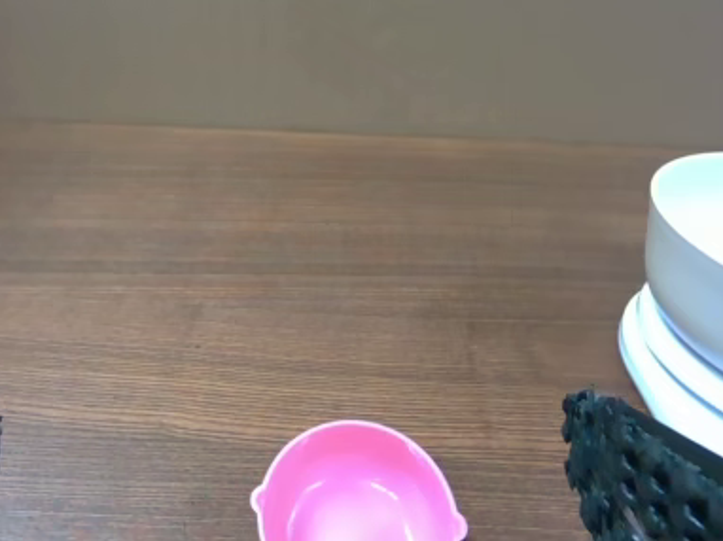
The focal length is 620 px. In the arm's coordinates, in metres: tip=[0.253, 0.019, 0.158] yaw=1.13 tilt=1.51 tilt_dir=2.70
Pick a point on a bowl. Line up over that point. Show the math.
Bowl: at (352, 490)
Spot straight below the gripper: below the picture
Error right in the picture ≈ 0.025 m
Error up in the picture ≈ 0.097 m
Picture right, in the arm's axes = (cos(yaw), sin(yaw)) = (cos(1.13), sin(1.13)) = (0.427, 0.904)
Picture up, in the arm's axes = (-sin(yaw), cos(yaw)) = (-0.904, 0.427)
Move = error right · picture right + error up · picture up = 0.025 · (0.427, 0.904) + 0.097 · (-0.904, 0.427) = (-0.077, 0.064) m
Goal = tip + move = (0.253, 0.019) + (-0.077, 0.064) = (0.176, 0.083) m
Length of the move = √((-0.077)² + 0.064²) = 0.100 m
Already lined up (within 0.02 m)? 0.100 ≥ 0.02, so no
